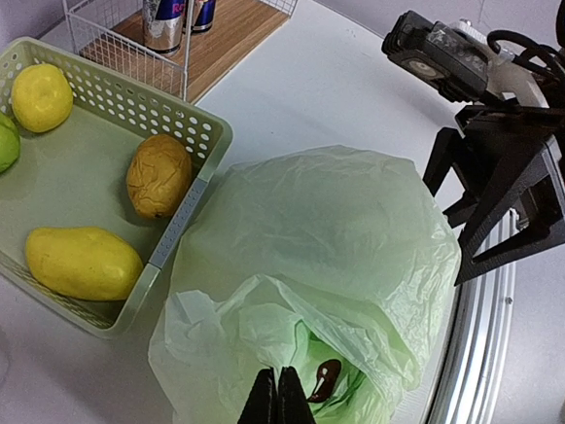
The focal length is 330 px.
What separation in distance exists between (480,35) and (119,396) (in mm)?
373

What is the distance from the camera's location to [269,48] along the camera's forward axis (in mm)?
466

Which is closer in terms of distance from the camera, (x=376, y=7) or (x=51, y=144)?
(x=51, y=144)

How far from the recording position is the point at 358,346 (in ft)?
0.364

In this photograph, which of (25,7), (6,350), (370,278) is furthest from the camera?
(25,7)

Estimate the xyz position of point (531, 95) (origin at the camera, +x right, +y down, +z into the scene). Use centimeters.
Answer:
(14.0, -6.5, 14.3)

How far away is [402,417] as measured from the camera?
30.8cm

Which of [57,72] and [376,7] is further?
[376,7]

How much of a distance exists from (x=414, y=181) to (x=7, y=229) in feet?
1.201

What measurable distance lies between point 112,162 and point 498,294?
20.88 inches

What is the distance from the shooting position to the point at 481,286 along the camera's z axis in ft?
1.305

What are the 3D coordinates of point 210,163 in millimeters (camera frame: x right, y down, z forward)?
(-60, -40, 269)

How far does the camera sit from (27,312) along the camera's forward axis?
24.2 cm

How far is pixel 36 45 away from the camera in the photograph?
0.266m

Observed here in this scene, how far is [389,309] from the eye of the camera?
0.386 feet

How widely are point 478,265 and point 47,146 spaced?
1.352ft

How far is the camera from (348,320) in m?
0.120

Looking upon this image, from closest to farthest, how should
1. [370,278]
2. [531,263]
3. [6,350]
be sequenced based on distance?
1. [370,278]
2. [6,350]
3. [531,263]

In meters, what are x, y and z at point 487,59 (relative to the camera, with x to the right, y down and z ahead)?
(0.106, -0.078, 0.136)

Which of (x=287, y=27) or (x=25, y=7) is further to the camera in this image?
(x=287, y=27)

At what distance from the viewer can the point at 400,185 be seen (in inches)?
6.15

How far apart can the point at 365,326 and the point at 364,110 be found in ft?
1.351

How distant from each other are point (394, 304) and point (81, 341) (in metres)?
0.276
